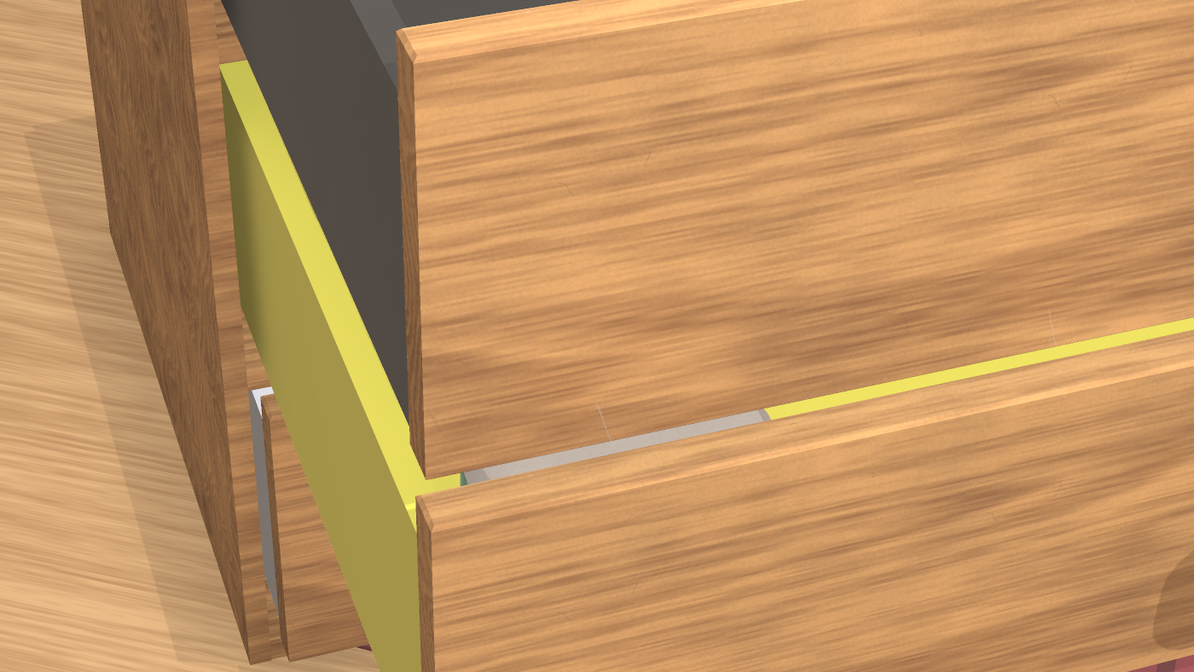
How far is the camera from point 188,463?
84.8 centimetres

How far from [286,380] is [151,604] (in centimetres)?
16.2

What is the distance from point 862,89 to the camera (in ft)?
1.563

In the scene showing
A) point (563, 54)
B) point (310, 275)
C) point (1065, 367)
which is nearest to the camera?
point (563, 54)

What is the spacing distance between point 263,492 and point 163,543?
77 mm

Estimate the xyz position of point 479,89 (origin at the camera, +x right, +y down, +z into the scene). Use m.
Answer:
(-0.022, -0.046, 0.446)

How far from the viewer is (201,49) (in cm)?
63.8

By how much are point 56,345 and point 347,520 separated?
32.6cm

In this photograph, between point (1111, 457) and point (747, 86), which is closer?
point (747, 86)

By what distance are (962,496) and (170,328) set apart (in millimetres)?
350

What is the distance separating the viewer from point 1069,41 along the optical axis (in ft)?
1.598

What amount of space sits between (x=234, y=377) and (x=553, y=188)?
26.5 centimetres

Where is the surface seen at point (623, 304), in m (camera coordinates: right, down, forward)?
(0.005, -0.007, 0.489)

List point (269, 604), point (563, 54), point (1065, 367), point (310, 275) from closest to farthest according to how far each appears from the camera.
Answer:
1. point (563, 54)
2. point (1065, 367)
3. point (310, 275)
4. point (269, 604)

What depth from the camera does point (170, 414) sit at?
0.875 metres

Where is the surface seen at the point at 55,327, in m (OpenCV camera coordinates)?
(-0.207, -0.003, 0.918)

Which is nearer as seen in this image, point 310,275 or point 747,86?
point 747,86

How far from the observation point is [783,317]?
0.506 m

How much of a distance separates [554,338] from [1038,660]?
0.184 meters

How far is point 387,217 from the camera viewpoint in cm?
49.6

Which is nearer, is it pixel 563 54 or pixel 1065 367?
pixel 563 54

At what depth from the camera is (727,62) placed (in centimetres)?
46.1

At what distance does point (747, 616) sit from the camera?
555mm
